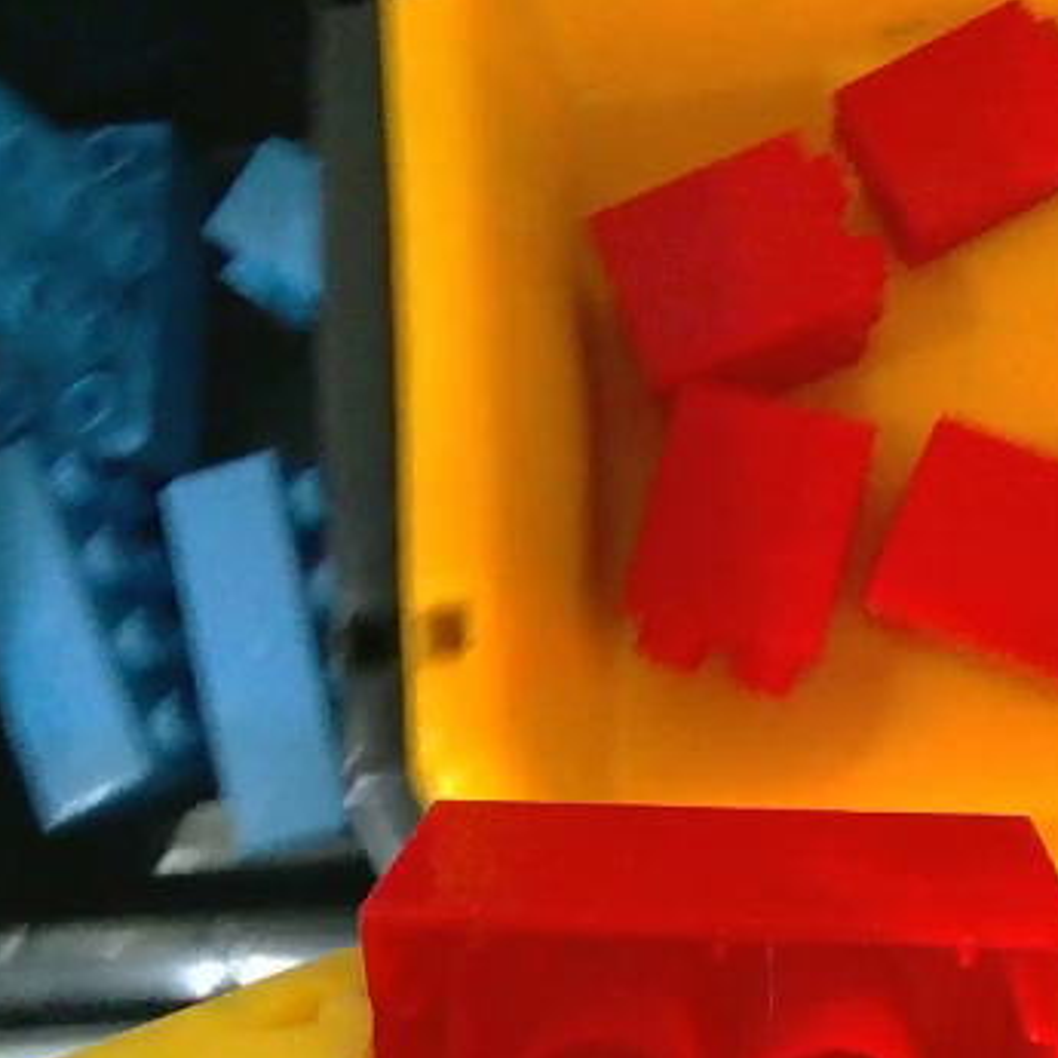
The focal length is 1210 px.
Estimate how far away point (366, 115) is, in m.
0.16
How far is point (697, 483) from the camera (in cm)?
19.0
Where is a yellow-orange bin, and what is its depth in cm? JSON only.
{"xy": [627, 1], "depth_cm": 20.4}
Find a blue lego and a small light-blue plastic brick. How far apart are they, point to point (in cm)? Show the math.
Blue lego: pixel (53, 553), depth ~ 20.1 cm
Small light-blue plastic brick: pixel (265, 225), depth ~ 20.6 cm
Gap across the image ~ 6.6 cm
Depth gap = 20.6 - 20.1 = 0.5 cm
Distance = sqrt(gap across the image**2 + depth gap**2) = sqrt(6.6**2 + 0.5**2) = 6.6 cm
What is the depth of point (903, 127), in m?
0.21
